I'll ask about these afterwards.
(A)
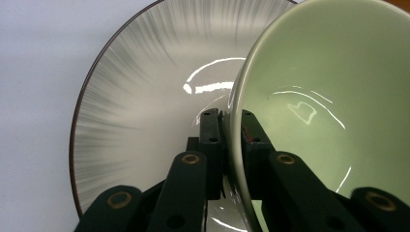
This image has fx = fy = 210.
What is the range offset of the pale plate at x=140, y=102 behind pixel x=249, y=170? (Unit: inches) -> 1.7 in
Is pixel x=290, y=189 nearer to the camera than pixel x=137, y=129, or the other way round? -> pixel x=290, y=189
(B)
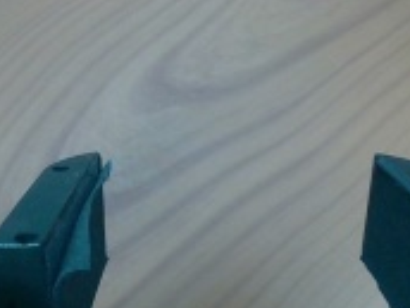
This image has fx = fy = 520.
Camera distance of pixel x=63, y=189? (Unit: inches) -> 3.3 in
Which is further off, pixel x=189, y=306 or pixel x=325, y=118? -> pixel x=325, y=118
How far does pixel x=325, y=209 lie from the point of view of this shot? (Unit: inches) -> 6.8 in
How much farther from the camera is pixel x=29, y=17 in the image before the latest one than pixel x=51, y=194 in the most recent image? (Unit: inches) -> 1.3 in
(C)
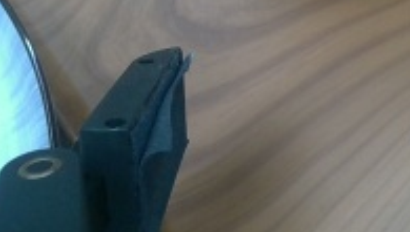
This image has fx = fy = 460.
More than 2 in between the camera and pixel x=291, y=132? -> yep
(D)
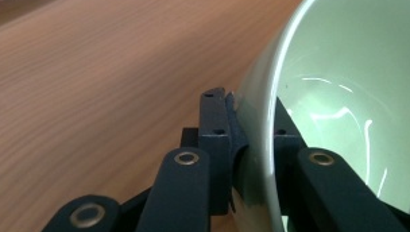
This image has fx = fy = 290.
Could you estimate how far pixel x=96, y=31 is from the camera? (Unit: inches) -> 6.2 in
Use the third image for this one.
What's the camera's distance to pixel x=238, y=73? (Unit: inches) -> 5.8 in
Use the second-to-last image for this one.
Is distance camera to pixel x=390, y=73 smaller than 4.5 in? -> nope
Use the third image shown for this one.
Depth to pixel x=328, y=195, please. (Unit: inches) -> 5.6 in
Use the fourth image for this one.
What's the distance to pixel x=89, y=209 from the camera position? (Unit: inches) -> 2.4 in
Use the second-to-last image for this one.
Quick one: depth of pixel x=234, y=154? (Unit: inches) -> 5.6 in
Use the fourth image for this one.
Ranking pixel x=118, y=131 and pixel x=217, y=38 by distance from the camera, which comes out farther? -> pixel x=217, y=38
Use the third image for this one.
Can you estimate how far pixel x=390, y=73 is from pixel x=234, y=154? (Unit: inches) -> 2.4 in
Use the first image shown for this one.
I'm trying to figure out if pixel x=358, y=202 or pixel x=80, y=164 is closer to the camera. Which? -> pixel x=358, y=202
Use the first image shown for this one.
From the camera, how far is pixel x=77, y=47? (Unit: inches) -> 4.7 in
